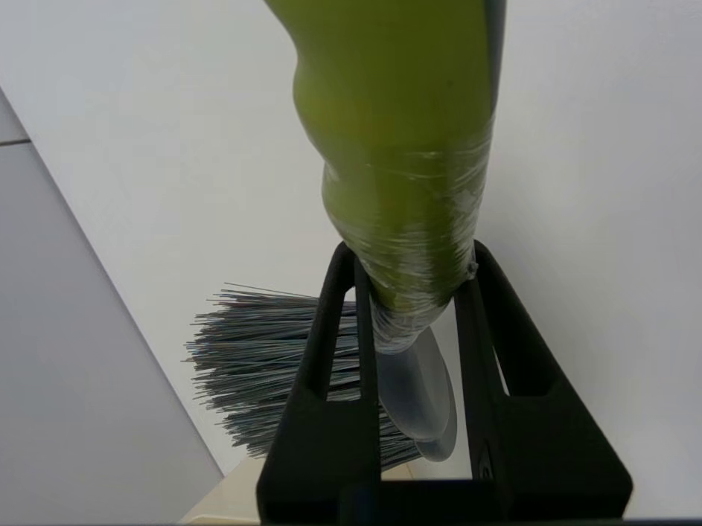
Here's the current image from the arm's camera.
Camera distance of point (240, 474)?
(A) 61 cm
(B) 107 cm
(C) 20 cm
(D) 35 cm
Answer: (D) 35 cm
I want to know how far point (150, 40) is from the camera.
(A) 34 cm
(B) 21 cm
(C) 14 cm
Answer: (A) 34 cm
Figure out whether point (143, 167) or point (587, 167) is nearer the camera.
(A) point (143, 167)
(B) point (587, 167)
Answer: (B) point (587, 167)
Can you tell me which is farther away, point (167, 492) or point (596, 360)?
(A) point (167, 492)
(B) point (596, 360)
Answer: (A) point (167, 492)
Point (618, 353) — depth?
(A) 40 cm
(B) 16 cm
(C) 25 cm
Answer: (C) 25 cm
